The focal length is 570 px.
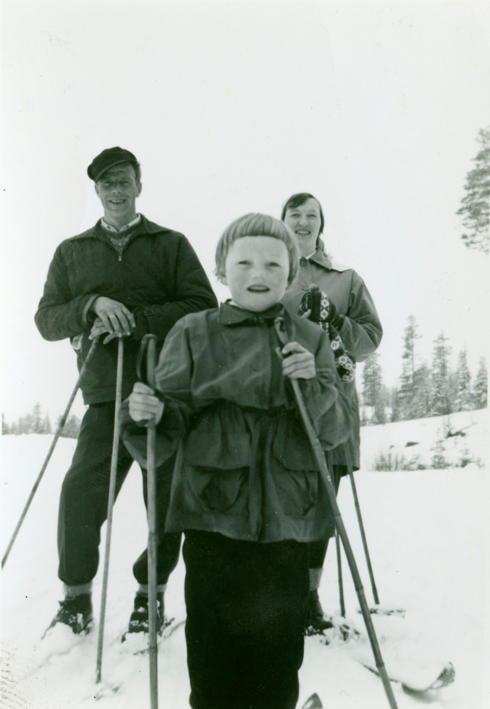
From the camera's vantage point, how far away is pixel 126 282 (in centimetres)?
214

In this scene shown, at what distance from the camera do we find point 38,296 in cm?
233

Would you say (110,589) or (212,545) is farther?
(110,589)

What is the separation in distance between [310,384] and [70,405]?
3.41 feet

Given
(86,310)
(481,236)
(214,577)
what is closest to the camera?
(214,577)

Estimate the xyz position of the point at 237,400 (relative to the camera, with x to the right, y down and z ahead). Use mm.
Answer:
(-20, 127, 1588)

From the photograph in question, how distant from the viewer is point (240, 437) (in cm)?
157

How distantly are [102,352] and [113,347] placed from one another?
0.15 feet

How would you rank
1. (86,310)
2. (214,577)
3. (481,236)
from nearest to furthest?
(214,577) < (86,310) < (481,236)

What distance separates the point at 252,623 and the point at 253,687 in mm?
178

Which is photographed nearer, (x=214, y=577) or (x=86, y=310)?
(x=214, y=577)

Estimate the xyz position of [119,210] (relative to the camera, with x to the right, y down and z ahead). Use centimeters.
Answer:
(-49, -56, 222)

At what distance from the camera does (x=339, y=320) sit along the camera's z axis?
7.00 feet

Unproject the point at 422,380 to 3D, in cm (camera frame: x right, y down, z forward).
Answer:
(77, 11, 249)

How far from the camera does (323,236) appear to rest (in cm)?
240

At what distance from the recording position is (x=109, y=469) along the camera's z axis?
2145mm

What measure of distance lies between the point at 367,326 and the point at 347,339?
0.18 m

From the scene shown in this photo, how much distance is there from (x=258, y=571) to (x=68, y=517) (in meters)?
0.91

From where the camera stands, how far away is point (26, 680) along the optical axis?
85.1 inches

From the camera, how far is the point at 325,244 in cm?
241

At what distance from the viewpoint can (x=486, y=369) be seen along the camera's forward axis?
2498mm

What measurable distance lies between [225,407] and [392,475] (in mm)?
1148

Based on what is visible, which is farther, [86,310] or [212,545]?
[86,310]
